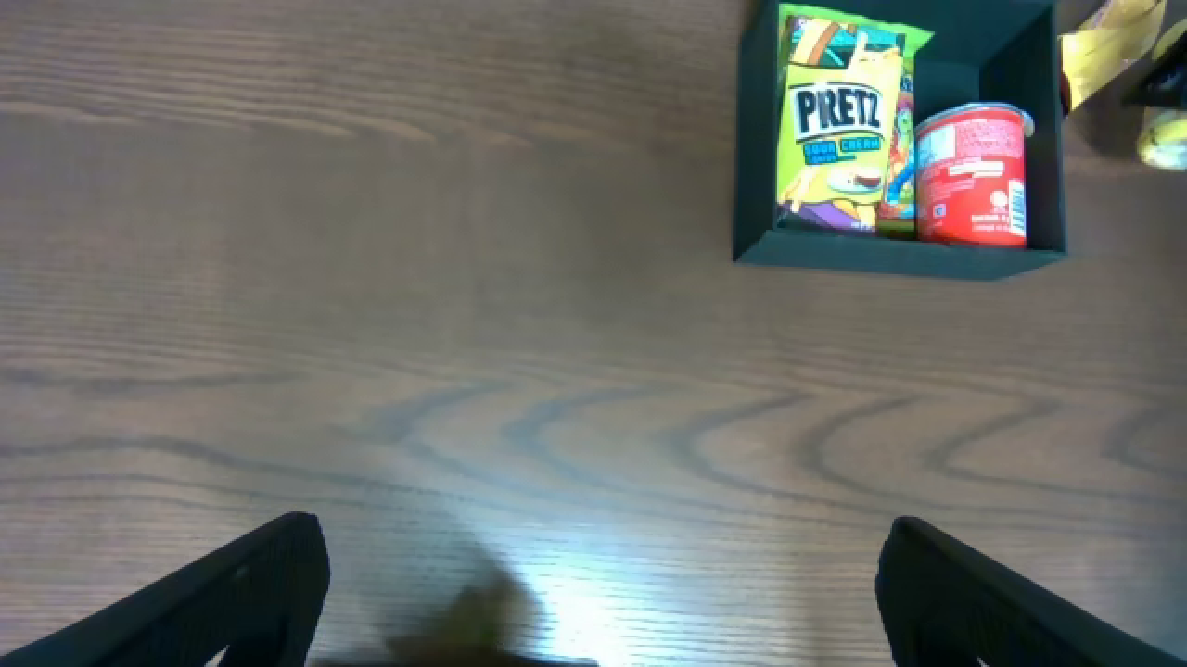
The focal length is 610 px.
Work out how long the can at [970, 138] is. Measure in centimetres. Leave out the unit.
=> 9.6
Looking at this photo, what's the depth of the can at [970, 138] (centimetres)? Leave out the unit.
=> 40.4
